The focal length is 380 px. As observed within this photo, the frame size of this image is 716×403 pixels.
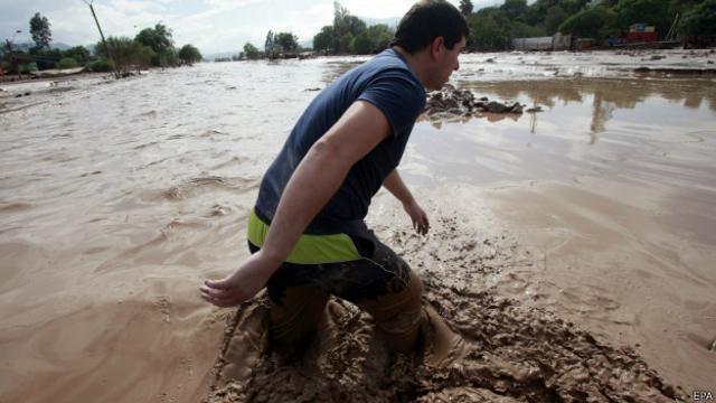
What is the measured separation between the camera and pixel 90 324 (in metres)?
2.28

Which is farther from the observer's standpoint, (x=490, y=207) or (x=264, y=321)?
(x=490, y=207)

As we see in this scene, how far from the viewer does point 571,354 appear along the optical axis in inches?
75.4

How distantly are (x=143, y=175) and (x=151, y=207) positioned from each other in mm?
1311

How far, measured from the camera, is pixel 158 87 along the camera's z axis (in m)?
20.8

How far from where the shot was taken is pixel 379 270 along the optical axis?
1.62 meters

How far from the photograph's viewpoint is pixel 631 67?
20.8m

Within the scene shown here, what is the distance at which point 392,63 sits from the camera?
1413 millimetres

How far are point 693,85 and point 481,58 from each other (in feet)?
119

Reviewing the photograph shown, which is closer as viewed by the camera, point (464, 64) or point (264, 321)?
point (264, 321)

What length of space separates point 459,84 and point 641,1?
188ft

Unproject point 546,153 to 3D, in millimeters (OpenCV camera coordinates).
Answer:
(2695, -680, 5406)

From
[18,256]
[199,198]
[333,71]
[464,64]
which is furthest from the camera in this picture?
[464,64]

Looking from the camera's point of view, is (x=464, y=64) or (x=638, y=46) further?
(x=638, y=46)

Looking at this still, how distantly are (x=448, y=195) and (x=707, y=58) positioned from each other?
32.2m

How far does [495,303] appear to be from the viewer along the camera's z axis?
7.57 ft

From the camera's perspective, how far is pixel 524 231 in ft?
10.8

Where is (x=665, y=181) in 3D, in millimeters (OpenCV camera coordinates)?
(3384, -216, 4168)

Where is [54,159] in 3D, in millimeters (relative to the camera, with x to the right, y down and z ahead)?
(-4860, -671, 6051)

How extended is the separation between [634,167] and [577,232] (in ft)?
7.40

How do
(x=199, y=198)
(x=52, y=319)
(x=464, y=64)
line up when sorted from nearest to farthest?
1. (x=52, y=319)
2. (x=199, y=198)
3. (x=464, y=64)

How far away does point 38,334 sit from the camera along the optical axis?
2.21 meters

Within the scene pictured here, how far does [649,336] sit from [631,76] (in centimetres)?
1838
